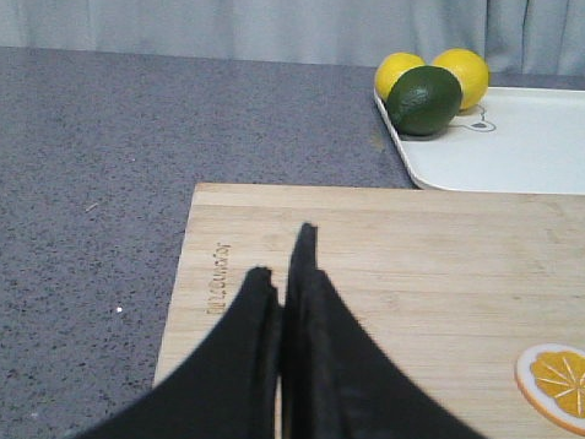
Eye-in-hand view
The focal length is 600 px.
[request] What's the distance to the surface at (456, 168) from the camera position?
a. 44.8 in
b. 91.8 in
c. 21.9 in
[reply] c.
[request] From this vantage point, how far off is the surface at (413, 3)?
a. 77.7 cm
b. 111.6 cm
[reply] a.
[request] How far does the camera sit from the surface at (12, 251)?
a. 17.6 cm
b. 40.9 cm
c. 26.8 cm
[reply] b.
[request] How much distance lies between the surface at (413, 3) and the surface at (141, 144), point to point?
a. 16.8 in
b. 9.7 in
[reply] a.
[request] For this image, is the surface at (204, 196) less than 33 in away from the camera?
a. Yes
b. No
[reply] a.
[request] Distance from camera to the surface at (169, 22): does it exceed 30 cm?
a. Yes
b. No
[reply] a.
